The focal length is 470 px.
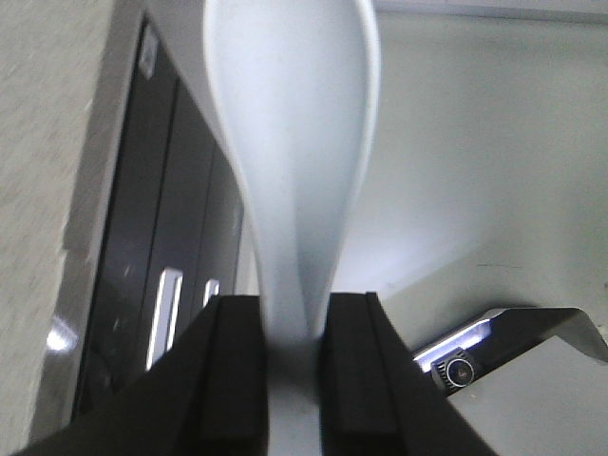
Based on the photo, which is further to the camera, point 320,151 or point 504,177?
point 504,177

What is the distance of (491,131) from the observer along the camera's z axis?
3.915 ft

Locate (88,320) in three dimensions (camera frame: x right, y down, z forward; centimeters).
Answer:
(-16.6, 9.2, 38.7)

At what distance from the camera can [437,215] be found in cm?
115.3

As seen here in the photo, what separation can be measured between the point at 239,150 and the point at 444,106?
1198 millimetres

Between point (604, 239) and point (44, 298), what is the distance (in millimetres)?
1228

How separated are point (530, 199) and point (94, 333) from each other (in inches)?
42.26

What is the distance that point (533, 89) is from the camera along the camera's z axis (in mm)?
1212

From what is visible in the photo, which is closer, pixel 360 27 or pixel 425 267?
pixel 360 27

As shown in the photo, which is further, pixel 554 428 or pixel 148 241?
pixel 554 428

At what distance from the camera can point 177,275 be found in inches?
24.71

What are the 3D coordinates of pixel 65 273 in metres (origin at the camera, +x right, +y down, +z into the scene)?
(-0.147, 0.042, 0.306)

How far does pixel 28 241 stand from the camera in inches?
12.02

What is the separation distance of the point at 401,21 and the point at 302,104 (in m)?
1.28

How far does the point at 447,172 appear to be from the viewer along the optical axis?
1.17 metres

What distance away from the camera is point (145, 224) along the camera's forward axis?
50.4cm

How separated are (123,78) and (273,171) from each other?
0.30 m

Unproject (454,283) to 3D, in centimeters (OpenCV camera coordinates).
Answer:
(38.6, 18.0, 112.2)

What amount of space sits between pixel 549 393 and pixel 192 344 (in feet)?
3.06

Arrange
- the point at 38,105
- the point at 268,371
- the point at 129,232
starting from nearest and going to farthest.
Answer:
the point at 268,371, the point at 38,105, the point at 129,232

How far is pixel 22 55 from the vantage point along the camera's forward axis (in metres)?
0.34

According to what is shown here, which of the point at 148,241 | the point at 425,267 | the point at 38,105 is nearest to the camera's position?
the point at 38,105

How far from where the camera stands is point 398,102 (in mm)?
1218
